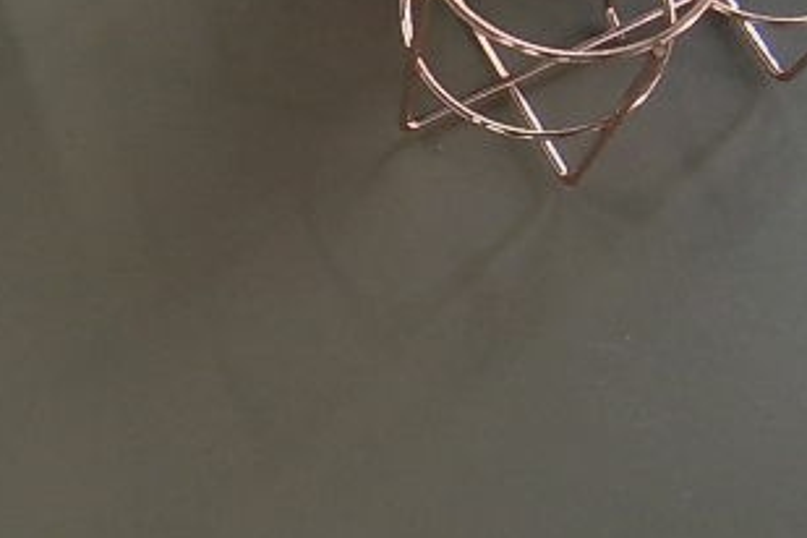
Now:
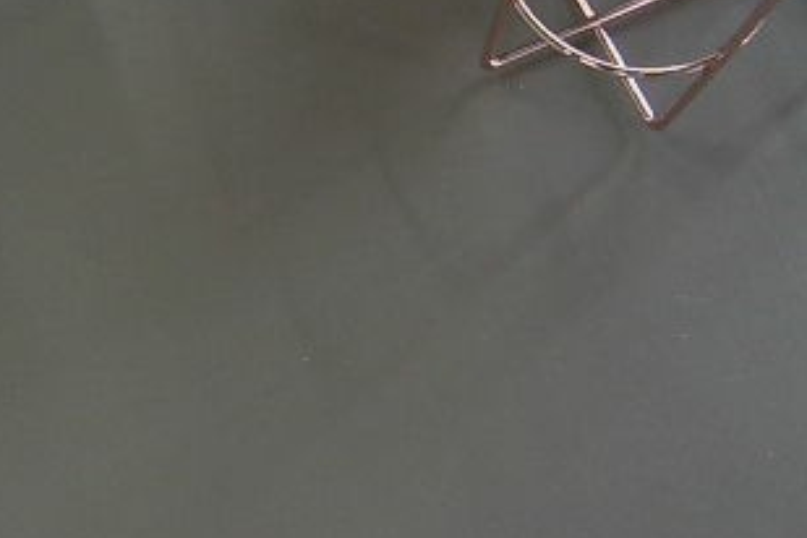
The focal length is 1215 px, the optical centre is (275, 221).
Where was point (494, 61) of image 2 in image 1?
[412, 123]
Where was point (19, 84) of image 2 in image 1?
out of view
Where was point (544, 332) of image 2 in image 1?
[466, 383]
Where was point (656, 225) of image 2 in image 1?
[572, 276]
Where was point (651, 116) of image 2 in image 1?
[564, 171]
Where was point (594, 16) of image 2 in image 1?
[507, 77]
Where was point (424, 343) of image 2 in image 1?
[351, 397]
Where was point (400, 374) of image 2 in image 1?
[329, 428]
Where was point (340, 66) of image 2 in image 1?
[267, 132]
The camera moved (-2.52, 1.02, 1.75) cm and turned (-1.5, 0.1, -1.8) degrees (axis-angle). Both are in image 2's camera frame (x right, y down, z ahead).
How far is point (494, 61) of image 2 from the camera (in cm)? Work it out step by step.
Same point in image 1: (412, 123)
Lens distortion: small
With the camera's turn undone = (412, 123) rotated by (1.5, -0.1, 1.8) degrees = (414, 95)
Shift in x = 414 − 494 = -80 px
Pixels from centre = 414 − 275 = 139 px
Depth = (focal length × move right − pixels from centre × move ahead) ÷ shift = (1215 × (-2.52) − 139 × 1.75) ÷ (-80) = (-3061.8 − 243.25) ÷ (-80) = -3305.05 ÷ (-80) = 41.3 cm
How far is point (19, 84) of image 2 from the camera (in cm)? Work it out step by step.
Same point in image 1: out of view, so can't triangulate
Estimated depth ≈ 42.1 cm
